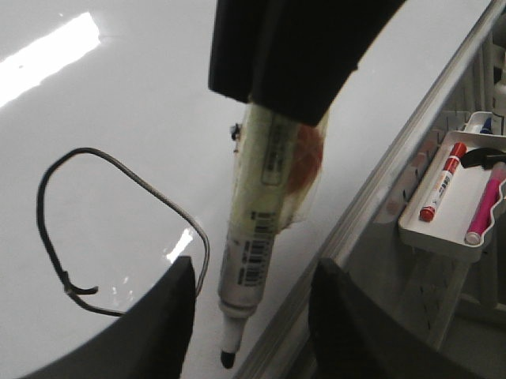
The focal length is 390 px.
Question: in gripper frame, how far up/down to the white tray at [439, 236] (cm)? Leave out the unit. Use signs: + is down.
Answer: 14.4

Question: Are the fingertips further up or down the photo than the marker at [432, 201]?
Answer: down

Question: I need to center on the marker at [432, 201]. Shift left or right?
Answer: right

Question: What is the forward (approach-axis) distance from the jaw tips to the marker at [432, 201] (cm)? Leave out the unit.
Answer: 32.8

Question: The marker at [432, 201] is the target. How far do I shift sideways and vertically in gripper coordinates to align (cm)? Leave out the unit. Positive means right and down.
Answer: [21.9, 12.4]

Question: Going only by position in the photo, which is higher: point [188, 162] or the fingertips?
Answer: point [188, 162]

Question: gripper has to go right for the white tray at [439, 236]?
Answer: yep

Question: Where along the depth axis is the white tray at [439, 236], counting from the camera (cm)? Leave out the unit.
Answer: 43.2

